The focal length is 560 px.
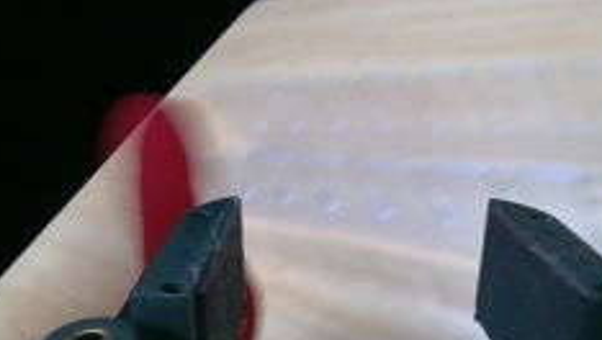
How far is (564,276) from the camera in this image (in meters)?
0.077

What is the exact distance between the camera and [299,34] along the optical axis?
22.07 inches

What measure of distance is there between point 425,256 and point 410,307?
1.26 inches

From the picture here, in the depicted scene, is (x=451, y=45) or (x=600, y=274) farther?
(x=451, y=45)

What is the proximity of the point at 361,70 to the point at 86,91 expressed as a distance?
48.7cm

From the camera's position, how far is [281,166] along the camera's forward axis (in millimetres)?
405

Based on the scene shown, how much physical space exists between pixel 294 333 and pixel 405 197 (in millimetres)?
101

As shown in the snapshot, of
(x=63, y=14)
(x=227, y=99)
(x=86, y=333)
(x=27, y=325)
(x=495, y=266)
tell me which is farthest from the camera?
(x=63, y=14)

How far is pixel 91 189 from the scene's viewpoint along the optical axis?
0.566 meters

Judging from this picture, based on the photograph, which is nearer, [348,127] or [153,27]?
[348,127]

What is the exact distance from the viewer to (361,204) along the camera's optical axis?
34.2 centimetres

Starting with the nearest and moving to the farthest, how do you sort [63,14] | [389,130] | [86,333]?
[86,333]
[389,130]
[63,14]

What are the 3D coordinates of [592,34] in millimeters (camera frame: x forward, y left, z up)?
(348, -181, 83)

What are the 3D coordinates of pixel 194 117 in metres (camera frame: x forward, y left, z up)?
(0.554, 0.103, 0.050)

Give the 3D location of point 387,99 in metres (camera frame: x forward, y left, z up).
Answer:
(0.382, -0.058, 0.047)

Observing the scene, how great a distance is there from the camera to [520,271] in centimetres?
9.0

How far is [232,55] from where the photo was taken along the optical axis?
608 mm

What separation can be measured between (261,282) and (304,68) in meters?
0.229

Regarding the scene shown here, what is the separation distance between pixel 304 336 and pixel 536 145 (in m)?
0.164

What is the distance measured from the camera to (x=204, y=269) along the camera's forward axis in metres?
0.082

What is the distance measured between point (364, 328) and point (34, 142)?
0.637 meters

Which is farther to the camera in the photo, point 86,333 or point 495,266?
point 495,266

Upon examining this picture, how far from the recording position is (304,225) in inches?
14.25
